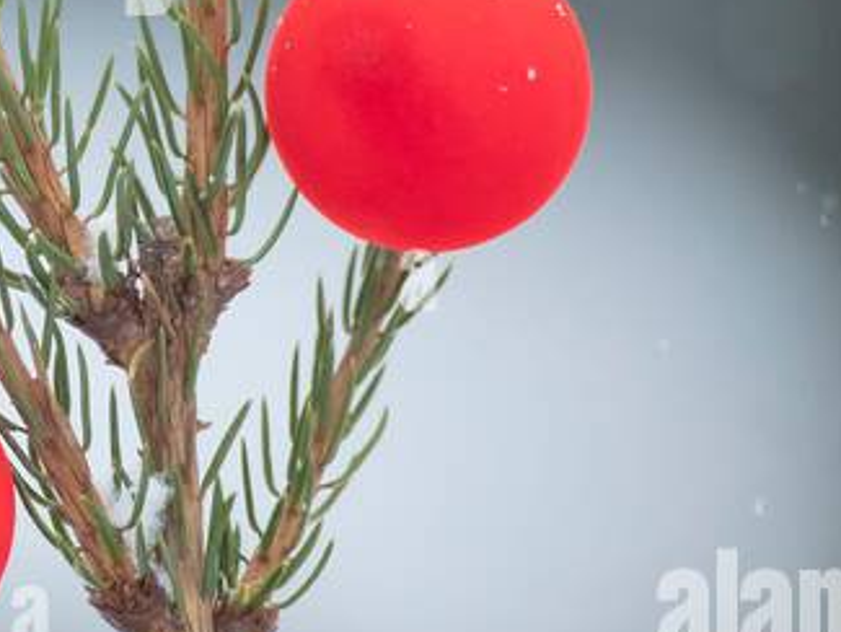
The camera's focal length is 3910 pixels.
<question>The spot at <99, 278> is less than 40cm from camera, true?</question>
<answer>nope</answer>
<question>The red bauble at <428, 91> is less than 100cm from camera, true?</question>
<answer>yep</answer>
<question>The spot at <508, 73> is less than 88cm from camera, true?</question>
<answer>yep</answer>
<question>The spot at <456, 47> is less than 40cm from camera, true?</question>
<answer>nope</answer>
